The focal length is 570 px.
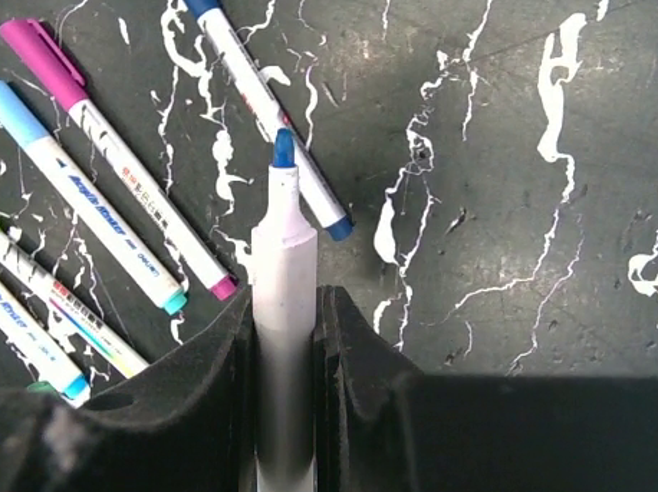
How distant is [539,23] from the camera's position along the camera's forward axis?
0.652ft

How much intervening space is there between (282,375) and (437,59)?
0.458 feet

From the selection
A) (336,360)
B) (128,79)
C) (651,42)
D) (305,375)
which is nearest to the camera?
(336,360)

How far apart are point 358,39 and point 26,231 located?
171 mm

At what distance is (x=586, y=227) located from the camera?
21.6cm

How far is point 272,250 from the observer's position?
11.2cm

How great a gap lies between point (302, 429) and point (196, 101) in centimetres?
15.0

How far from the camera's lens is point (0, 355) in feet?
0.91

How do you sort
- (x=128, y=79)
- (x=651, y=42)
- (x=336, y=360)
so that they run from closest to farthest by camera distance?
(x=336, y=360) → (x=651, y=42) → (x=128, y=79)

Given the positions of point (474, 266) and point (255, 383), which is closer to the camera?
point (255, 383)

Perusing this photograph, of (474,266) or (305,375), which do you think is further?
(474,266)

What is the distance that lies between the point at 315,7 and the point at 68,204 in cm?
13.7

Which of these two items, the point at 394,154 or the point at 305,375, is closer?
the point at 305,375

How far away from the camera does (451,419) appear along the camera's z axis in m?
0.03

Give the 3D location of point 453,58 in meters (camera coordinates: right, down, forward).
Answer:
(0.046, -0.069, 0.206)

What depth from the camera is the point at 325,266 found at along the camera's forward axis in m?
0.24

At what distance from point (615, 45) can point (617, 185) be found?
5.0cm

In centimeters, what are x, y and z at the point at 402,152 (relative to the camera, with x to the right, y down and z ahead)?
(2.9, -3.6, 21.9)

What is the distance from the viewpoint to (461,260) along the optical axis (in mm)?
227

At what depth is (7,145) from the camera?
0.24 metres

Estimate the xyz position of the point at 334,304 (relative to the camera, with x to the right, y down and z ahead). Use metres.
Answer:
(0.001, 0.013, 0.124)

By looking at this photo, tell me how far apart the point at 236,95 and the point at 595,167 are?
0.14 metres

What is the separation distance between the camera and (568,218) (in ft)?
0.71
